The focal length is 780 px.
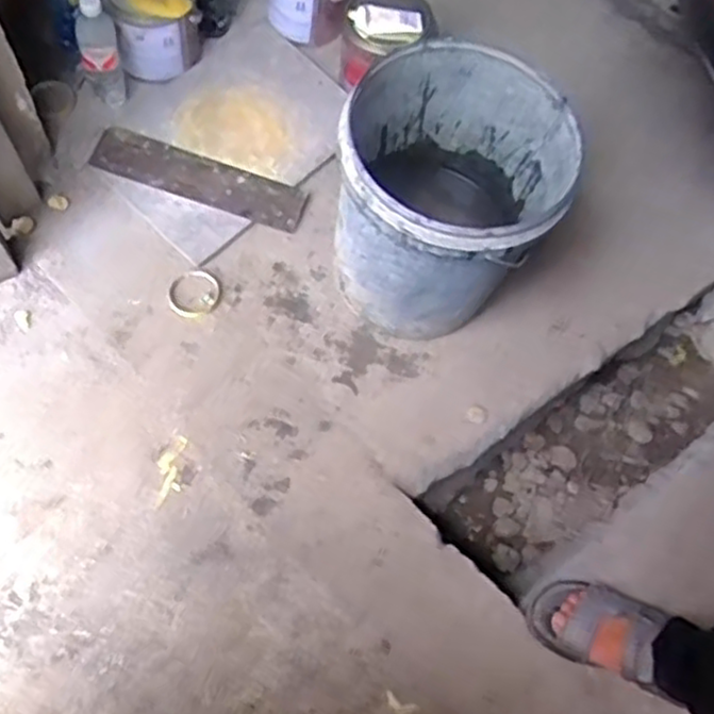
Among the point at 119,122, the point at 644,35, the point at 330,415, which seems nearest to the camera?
the point at 330,415

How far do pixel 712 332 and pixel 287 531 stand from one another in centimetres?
93.5

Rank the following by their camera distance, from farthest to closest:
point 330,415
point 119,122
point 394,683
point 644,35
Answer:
point 644,35, point 119,122, point 330,415, point 394,683

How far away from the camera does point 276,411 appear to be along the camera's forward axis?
1.204 metres

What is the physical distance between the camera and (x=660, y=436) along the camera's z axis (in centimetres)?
147.5

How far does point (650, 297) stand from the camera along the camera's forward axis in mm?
1468

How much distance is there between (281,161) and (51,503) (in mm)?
683

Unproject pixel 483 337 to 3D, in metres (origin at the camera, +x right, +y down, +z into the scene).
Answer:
(0.207, -0.032, 1.284)

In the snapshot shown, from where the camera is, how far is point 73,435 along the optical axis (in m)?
1.174

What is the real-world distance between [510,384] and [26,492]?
770mm

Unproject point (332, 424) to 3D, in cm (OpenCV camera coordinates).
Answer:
(-3.8, 10.3, 120.5)

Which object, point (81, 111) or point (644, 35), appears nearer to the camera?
point (81, 111)

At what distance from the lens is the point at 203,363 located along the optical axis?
1.221m

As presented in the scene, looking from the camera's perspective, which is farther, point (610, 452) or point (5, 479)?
point (610, 452)

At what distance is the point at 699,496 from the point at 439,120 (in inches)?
27.60

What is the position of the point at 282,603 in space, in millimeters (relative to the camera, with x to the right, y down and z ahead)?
(-105, 346, 1106)

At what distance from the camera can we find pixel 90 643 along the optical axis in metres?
1.105

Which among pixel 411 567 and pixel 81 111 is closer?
pixel 411 567

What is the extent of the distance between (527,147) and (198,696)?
89.7 centimetres

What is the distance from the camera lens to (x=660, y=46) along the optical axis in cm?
165.0

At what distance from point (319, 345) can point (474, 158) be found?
38.0 centimetres

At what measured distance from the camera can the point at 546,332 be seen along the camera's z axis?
4.338 feet

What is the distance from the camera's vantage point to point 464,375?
126.1 centimetres
